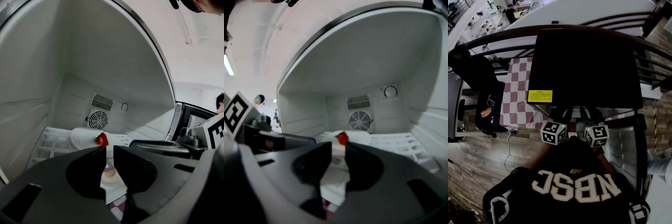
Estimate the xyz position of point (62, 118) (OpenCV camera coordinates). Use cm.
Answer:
(-15.6, 1.9, 19.1)

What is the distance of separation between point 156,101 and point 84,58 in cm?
24.2

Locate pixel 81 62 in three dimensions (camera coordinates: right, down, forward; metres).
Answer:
(-0.066, -0.109, 0.125)

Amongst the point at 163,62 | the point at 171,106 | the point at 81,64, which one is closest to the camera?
the point at 163,62

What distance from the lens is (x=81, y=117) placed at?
22.6cm

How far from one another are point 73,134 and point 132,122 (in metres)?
0.266

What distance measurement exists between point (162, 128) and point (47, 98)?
36.7cm

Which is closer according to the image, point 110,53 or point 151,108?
point 110,53

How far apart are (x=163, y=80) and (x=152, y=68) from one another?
0.120 feet

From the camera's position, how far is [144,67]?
0.308 ft

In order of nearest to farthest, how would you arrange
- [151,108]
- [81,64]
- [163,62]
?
[163,62]
[81,64]
[151,108]

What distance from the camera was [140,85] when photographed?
0.160 metres

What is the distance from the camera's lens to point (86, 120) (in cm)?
23.7

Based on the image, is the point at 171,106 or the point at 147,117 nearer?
the point at 171,106

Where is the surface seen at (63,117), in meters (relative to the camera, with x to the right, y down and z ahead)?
(-0.155, 0.016, 0.191)

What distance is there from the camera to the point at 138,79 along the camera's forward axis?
0.441 feet

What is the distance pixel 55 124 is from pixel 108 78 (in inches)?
8.39

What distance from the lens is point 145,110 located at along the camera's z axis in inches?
11.75

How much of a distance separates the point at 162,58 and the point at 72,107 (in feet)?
0.804

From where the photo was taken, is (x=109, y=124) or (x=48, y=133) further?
(x=109, y=124)

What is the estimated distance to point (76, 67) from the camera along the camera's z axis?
0.147 m

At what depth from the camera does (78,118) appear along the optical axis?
0.221m

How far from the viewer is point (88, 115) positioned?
0.784ft
